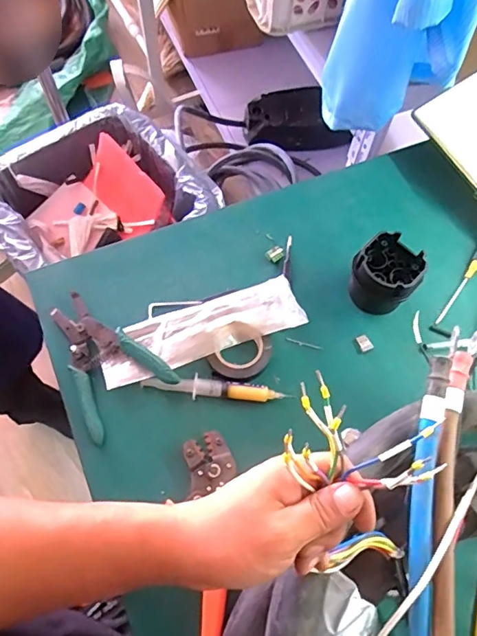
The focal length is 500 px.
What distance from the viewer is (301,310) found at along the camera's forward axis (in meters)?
0.551

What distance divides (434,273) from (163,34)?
192.4 cm

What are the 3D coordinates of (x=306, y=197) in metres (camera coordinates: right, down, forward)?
(0.087, -0.154, 0.632)

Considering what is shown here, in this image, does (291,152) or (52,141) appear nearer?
(52,141)

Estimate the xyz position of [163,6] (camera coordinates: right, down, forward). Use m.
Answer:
(-0.261, -1.089, 1.734)

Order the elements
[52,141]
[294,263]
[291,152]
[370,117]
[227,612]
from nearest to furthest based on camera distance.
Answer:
[227,612]
[294,263]
[370,117]
[52,141]
[291,152]

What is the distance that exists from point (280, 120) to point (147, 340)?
1267 millimetres

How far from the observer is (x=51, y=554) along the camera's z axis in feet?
0.925

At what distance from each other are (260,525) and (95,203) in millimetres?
987

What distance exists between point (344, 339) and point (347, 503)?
287 mm

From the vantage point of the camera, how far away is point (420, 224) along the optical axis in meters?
0.641

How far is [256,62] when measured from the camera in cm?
168.3

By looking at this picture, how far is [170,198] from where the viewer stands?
1160 millimetres

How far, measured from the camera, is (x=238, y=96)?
1700 millimetres

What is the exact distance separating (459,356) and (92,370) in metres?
0.368

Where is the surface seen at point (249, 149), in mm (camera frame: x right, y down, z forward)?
(37, -544, 1600)

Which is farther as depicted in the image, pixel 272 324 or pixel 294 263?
pixel 294 263

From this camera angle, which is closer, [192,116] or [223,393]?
[223,393]

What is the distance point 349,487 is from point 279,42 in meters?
1.678

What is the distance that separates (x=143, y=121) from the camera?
3.694ft

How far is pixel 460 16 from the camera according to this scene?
0.497 meters

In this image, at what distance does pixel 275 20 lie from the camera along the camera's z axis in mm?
927

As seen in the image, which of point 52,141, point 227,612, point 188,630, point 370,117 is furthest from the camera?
point 52,141
